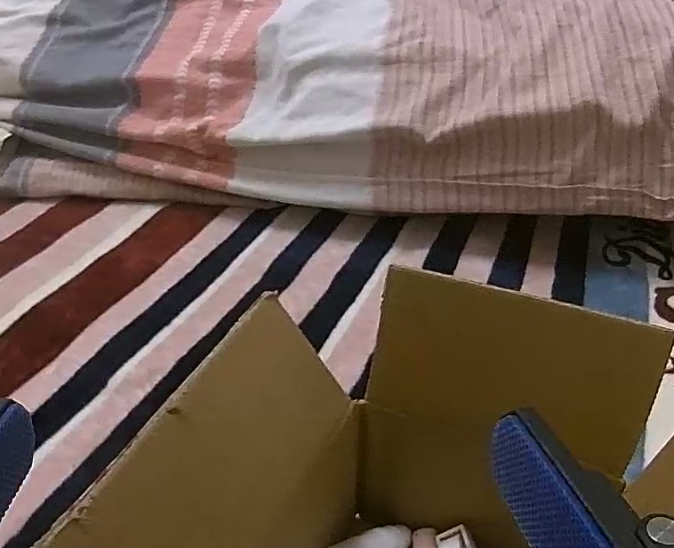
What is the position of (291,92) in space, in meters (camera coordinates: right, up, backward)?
(-0.047, 0.199, -0.577)

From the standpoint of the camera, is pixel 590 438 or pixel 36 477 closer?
pixel 590 438

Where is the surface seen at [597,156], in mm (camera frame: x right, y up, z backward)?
(245, 105, -461)

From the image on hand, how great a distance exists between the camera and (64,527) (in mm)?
132

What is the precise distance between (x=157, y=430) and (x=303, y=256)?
393 mm

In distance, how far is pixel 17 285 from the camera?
509mm

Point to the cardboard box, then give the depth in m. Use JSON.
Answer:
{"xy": [517, 357], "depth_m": 0.222}

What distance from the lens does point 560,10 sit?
495 millimetres

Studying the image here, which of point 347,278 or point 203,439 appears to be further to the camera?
point 347,278

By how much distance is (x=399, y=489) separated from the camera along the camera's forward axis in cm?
27.7

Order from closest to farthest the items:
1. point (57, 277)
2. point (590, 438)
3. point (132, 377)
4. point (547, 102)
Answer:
point (590, 438)
point (132, 377)
point (547, 102)
point (57, 277)

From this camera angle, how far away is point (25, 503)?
309mm

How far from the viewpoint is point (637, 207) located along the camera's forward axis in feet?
1.51

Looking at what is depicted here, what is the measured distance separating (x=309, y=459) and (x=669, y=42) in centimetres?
47.6

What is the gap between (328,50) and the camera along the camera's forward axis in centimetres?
56.6

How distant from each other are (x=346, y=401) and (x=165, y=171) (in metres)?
0.46

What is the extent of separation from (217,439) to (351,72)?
0.46 meters

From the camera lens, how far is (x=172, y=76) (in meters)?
0.61
